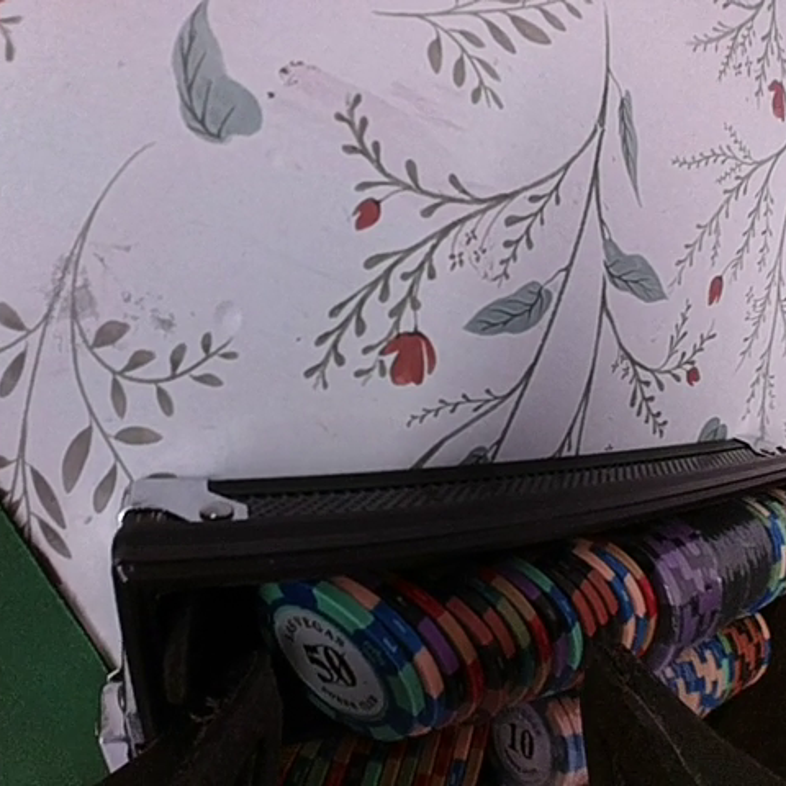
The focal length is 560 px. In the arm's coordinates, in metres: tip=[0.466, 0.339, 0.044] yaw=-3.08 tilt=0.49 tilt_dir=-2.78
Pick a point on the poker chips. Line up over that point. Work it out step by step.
Poker chips: pixel (552, 598)
Where the gripper would land: (431, 675)
Error right in the picture ≈ 0.027 m
Error up in the picture ≈ 0.008 m
Picture right, in the arm's axes = (cos(yaw), sin(yaw)) = (cos(-3.08), sin(-3.08)) = (-0.998, -0.062)
Picture up, in the arm's axes = (-sin(yaw), cos(yaw)) = (0.062, -0.998)
Move = error right * picture right + error up * picture up = 0.027 * (-0.998, -0.062) + 0.008 * (0.062, -0.998) = (-0.026, -0.010) m
Target = tip + move = (0.466, 0.339) + (-0.026, -0.010) = (0.440, 0.329) m
Distance to move = sqrt((-0.026)^2 + (-0.010)^2) = 0.028 m
Lined up already (within 0.02 m)? 0.028 >= 0.02, so no
